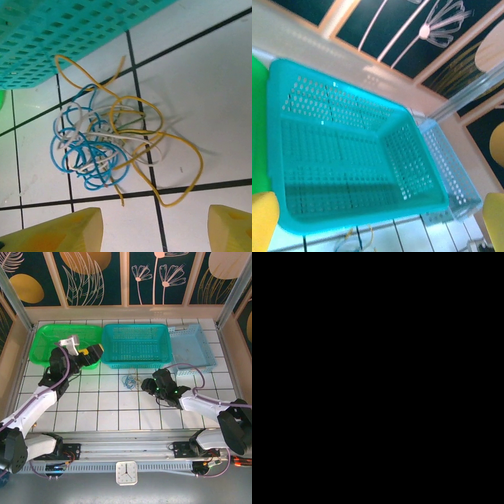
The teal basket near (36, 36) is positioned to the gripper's left.
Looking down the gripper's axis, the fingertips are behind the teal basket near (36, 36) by 9.4 cm.
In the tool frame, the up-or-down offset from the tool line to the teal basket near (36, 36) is 6.5 cm up.
